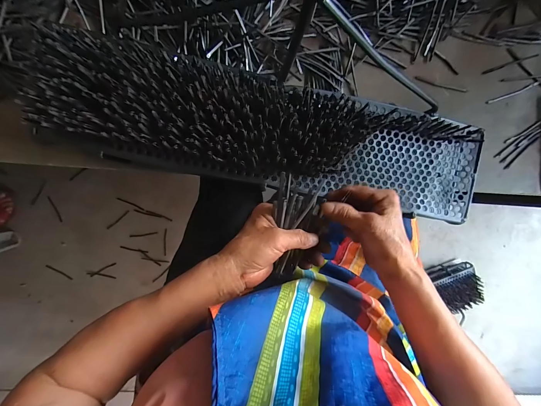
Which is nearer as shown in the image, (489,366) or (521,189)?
(489,366)

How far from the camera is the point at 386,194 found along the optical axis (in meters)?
0.294

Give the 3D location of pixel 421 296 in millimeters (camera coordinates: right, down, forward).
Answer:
(156, 97, 267)

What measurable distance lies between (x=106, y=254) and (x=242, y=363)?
3.028 ft

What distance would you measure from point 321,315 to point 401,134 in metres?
0.277

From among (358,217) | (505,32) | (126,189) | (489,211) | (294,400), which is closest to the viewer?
(294,400)

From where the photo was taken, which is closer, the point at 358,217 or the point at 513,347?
the point at 358,217

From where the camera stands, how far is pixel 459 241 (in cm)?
107.5

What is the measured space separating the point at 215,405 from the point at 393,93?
0.490 meters

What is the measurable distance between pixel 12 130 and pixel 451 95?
719mm

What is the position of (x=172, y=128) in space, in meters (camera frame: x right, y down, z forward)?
(-0.117, -0.089, 0.307)

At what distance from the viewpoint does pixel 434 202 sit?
15.21 inches

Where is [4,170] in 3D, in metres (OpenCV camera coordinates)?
(-0.878, -0.109, 0.850)

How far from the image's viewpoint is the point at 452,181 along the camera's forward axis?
0.390 meters

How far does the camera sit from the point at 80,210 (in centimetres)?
92.1

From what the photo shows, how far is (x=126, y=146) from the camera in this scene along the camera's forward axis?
0.328 metres

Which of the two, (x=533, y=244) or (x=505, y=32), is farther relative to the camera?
(x=533, y=244)

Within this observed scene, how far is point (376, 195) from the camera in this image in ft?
0.967

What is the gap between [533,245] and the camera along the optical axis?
1.131m

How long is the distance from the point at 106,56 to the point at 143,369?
1.137ft

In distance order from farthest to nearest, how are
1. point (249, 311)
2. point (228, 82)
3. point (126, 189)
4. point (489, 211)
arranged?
point (489, 211), point (126, 189), point (228, 82), point (249, 311)

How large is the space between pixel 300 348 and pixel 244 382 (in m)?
0.061

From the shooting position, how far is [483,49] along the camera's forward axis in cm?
46.1
